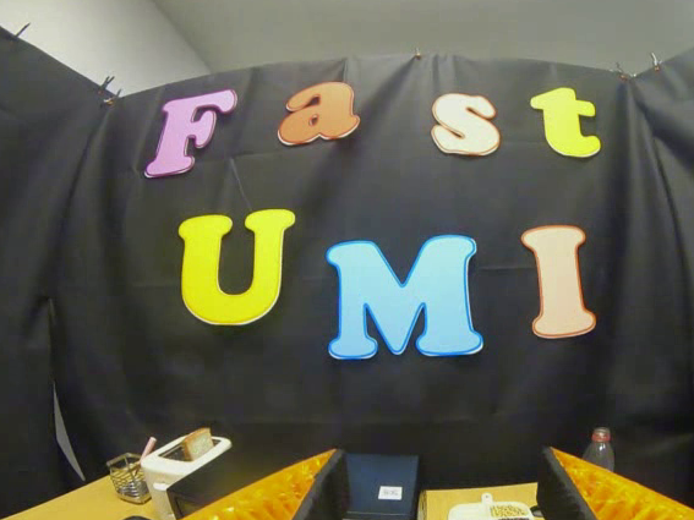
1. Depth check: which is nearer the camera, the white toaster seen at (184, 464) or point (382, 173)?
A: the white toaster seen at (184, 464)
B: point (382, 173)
A: the white toaster seen at (184, 464)
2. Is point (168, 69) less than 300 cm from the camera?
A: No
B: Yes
B: Yes
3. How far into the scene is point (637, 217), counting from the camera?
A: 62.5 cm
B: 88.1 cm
B: 88.1 cm
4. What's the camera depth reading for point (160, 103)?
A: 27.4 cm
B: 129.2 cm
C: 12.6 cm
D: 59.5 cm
B: 129.2 cm
